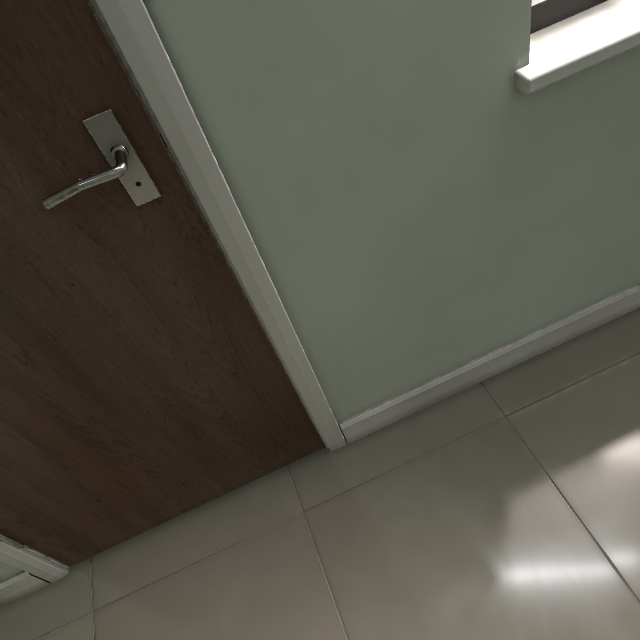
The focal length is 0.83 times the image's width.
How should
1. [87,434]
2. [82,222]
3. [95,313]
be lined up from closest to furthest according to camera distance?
[82,222]
[95,313]
[87,434]

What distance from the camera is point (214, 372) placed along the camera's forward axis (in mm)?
1163

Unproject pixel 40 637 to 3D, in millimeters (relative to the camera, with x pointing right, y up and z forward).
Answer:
(-727, -826, 1402)

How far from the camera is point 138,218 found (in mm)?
860

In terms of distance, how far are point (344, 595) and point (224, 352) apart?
25.94 inches

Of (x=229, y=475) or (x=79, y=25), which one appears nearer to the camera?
(x=79, y=25)

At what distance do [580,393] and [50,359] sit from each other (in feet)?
4.235

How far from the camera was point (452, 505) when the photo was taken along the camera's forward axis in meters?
1.351

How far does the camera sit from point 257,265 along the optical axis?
98.6 centimetres

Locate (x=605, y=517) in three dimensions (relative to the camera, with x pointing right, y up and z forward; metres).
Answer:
(0.662, -0.458, 1.248)

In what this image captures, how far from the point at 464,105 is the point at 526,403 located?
34.29 inches

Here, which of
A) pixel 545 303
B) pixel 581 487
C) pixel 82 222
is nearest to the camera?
pixel 82 222

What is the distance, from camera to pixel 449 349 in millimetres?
1409

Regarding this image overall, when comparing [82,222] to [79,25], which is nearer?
[79,25]

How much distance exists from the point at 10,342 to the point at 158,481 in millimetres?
581

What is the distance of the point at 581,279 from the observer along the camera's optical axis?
1.400 meters

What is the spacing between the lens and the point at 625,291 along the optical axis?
4.930 feet

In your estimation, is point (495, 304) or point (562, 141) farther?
point (495, 304)

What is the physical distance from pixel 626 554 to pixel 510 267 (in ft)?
2.251

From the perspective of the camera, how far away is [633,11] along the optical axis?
0.937 m

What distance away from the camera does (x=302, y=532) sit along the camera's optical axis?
140.2cm

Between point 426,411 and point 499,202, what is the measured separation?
66.1cm

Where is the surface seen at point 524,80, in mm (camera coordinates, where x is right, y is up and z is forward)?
(340, 398, 895)
